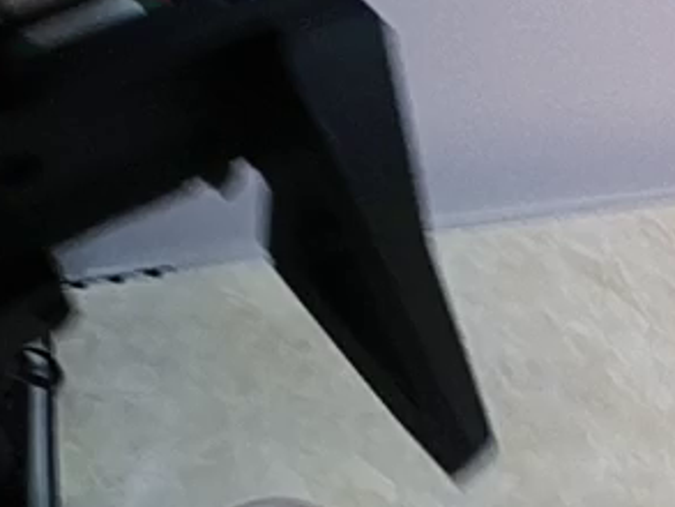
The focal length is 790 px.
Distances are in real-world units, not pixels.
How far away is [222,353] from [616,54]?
38.7 centimetres

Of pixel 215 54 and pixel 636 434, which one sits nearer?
pixel 215 54

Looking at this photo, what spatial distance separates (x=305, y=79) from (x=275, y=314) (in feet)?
1.419

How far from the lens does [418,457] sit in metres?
0.468

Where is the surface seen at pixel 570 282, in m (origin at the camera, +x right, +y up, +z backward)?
(0.176, -0.020, -0.579)

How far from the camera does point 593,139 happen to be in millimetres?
655

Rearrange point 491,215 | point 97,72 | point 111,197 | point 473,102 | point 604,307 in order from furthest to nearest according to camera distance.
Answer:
point 491,215 > point 473,102 > point 604,307 > point 111,197 > point 97,72

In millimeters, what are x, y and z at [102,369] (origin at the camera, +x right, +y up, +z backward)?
(-157, -77, -506)

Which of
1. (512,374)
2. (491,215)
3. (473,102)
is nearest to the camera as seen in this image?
(512,374)

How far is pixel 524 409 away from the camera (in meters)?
0.496

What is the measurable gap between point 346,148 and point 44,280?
69 mm

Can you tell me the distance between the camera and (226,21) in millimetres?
123

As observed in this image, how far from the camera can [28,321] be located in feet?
0.487

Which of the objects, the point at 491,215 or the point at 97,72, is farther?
the point at 491,215

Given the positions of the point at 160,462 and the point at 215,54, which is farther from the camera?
the point at 160,462

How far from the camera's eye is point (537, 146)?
0.647 meters

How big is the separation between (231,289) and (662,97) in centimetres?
40.2

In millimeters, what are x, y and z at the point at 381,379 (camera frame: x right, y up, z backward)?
(8, -22, -138)

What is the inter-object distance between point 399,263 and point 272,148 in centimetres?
3.8

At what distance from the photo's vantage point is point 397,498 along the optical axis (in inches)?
17.59

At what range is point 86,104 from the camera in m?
0.119

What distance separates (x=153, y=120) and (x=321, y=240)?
39 mm

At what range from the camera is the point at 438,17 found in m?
0.541
